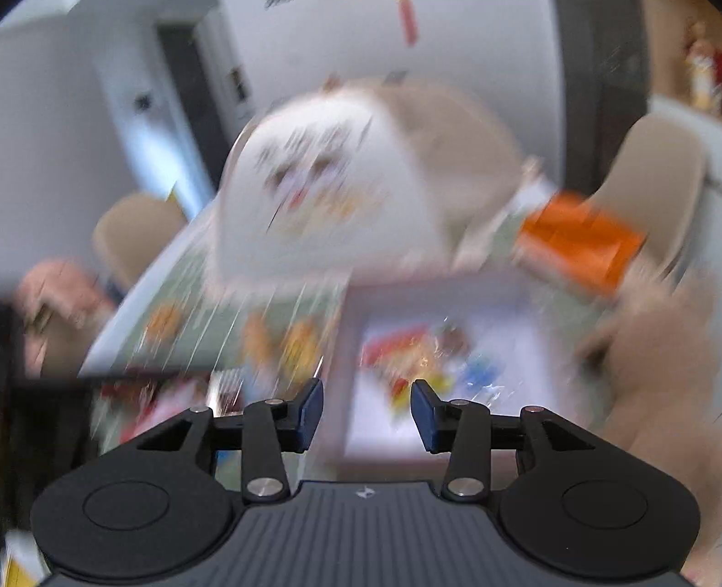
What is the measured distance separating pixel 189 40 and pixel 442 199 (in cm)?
405.7

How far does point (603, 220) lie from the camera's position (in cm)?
31.6

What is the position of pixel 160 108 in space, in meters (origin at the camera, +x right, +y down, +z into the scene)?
(-1.831, -1.708, 2.392)

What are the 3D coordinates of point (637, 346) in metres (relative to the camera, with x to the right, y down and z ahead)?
(0.215, 0.039, 0.199)

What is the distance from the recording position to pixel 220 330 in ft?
1.490

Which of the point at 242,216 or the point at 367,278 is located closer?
the point at 367,278

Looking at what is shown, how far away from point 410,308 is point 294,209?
228 mm

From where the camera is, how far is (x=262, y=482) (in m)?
0.056

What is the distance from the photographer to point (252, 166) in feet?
1.604

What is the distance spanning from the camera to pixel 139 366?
1.412ft

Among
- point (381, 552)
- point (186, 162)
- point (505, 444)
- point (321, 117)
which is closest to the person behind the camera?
point (381, 552)

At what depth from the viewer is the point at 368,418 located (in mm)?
302

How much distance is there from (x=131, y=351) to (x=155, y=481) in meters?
0.543

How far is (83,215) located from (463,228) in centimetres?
240.1

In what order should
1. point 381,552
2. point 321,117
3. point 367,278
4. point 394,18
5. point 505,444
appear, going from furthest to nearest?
point 394,18 → point 321,117 → point 367,278 → point 505,444 → point 381,552

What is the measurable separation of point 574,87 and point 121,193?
3023mm

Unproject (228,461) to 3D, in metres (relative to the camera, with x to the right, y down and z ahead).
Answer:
(-0.132, 0.165, 0.291)

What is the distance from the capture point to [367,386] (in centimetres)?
33.0

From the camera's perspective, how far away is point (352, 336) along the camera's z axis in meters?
0.345

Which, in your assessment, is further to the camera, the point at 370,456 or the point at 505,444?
the point at 370,456

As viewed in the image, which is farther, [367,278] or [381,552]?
[367,278]

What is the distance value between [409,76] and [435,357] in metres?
1.802

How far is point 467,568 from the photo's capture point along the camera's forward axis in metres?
0.035
